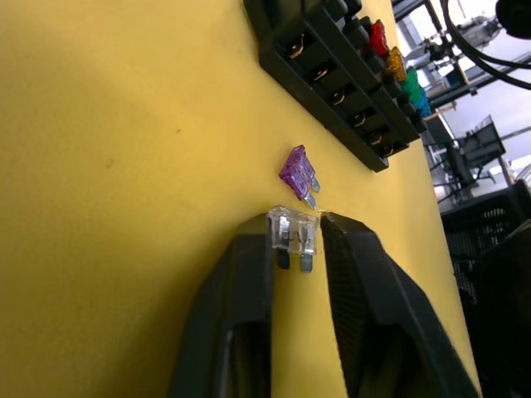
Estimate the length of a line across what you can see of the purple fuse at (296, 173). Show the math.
Actual size ≈ 2.0 cm
Opposite edges: (289, 155), (310, 207)
Apparent size = √((310 - 289)² + (207 - 155)²) = 56 px
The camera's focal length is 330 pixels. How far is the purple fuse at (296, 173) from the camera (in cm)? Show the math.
Depth = focal length · actual size / apparent size = 330 · 2.0 / 56 = 11.8 cm
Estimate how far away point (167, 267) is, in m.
0.068
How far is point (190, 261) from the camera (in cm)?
7.3
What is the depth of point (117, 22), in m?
0.078
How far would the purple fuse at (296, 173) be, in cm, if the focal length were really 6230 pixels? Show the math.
Depth = focal length · actual size / apparent size = 6230 · 2.0 / 56 = 222.5 cm
